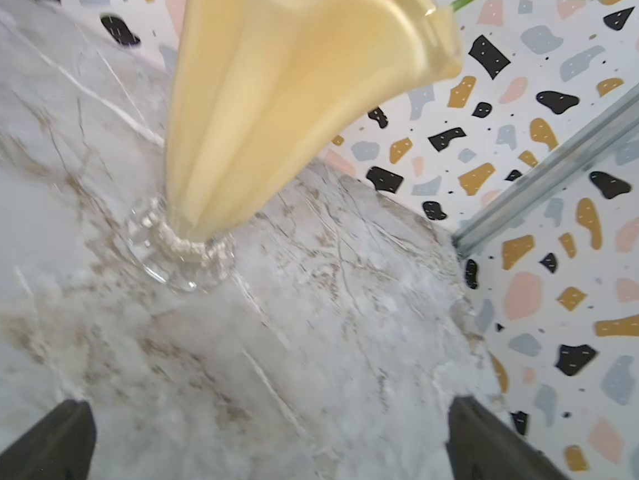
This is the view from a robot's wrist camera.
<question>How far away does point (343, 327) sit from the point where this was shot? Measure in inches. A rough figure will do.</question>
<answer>Roughly 14 inches.</answer>
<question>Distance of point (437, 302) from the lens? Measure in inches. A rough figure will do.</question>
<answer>About 19 inches from the camera.</answer>
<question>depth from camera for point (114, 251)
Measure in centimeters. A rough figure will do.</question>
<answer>It's about 26 centimeters away.</answer>
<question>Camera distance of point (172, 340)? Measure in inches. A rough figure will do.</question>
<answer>The depth is 10 inches.</answer>
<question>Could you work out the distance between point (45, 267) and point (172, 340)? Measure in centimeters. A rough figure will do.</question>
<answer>9 centimeters</answer>
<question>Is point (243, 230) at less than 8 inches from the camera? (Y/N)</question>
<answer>N.</answer>
